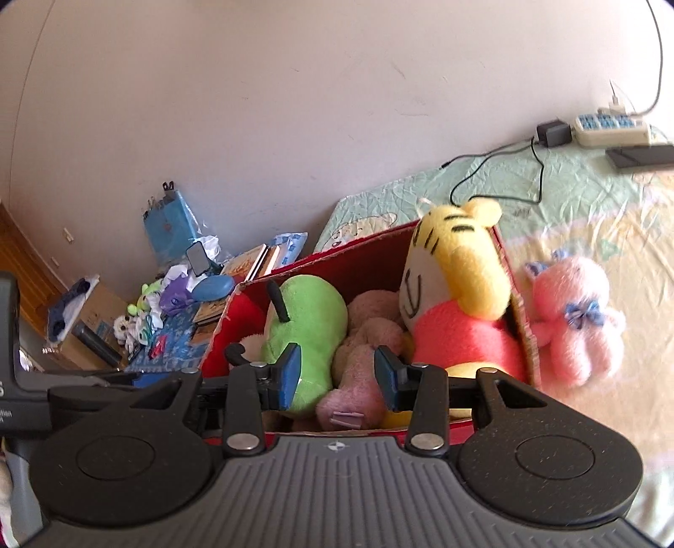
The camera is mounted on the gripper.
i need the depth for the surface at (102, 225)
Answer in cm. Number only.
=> 107.3
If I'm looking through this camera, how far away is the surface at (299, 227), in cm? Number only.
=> 84.4
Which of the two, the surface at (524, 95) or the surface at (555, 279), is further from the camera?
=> surface at (524, 95)
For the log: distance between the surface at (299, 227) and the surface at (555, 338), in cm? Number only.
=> 71.3
